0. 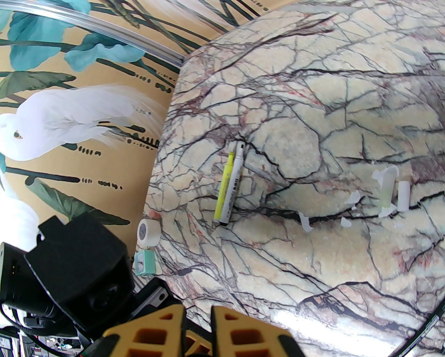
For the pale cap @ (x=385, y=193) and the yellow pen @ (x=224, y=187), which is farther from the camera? The yellow pen
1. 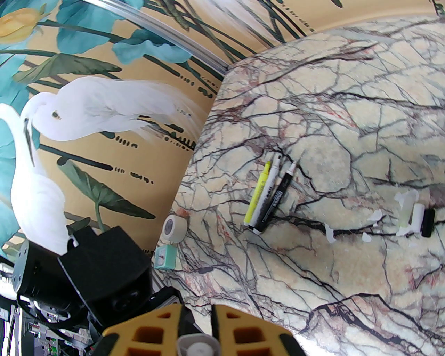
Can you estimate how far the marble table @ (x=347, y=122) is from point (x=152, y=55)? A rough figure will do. 63 centimetres
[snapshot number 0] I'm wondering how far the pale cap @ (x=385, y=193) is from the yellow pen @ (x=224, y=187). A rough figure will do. 26 centimetres
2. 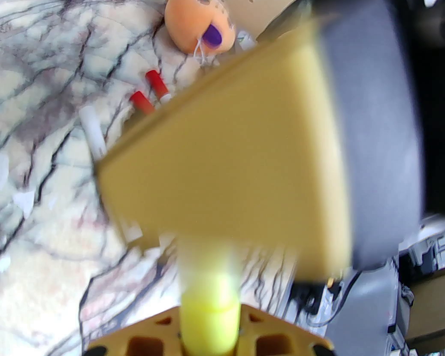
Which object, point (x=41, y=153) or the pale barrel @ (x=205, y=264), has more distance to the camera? Point (x=41, y=153)
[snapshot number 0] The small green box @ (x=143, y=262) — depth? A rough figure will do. 54 centimetres
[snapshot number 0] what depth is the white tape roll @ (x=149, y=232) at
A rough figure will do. 54 centimetres
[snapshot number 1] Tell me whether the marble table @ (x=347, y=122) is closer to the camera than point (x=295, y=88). Yes
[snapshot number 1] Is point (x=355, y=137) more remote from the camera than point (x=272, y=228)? No
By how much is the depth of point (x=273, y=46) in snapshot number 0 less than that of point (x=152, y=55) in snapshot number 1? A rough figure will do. 30 centimetres
